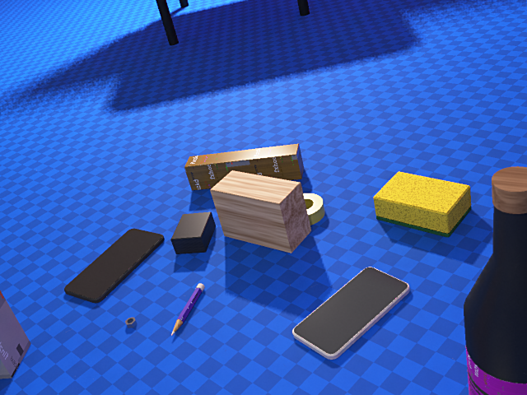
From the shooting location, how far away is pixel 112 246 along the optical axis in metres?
0.99

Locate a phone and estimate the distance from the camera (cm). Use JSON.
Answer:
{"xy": [114, 265], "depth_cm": 94.7}

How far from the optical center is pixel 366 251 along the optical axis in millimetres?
860

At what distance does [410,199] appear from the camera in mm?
869

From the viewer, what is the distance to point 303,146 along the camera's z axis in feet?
3.75

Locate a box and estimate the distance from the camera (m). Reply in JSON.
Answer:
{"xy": [245, 161], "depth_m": 1.048}

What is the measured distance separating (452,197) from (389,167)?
0.19m

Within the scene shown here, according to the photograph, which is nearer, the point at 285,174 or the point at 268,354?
the point at 268,354

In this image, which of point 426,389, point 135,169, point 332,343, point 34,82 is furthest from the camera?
point 34,82

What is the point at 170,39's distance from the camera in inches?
71.00

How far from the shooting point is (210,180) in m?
1.08

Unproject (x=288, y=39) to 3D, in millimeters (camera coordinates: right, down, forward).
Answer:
(64, -404, 1638)

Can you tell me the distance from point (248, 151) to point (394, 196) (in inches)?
11.41

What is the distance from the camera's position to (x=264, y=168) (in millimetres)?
1050

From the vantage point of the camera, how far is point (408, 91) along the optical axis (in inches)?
48.71

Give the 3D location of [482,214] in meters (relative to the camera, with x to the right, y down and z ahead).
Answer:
(0.299, 0.023, 0.872)

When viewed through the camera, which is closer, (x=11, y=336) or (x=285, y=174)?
(x=11, y=336)

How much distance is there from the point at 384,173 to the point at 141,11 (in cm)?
148.5

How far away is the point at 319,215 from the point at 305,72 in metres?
0.58
